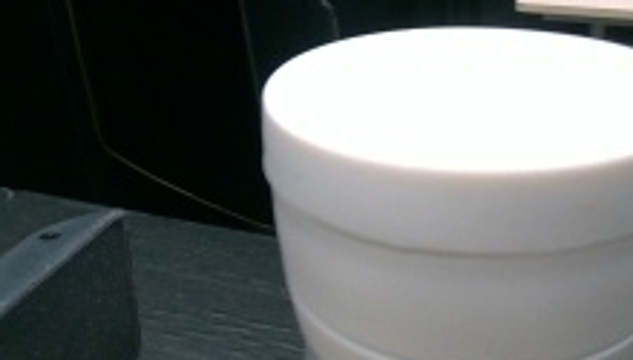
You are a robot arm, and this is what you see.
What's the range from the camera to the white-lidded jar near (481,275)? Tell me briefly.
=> About 2.6 in from the camera.
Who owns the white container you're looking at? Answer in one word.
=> Unknown
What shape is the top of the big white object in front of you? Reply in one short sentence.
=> Its top is round and flat.
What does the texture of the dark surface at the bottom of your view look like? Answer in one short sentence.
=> It has fine streaks, a bit like wood grain.
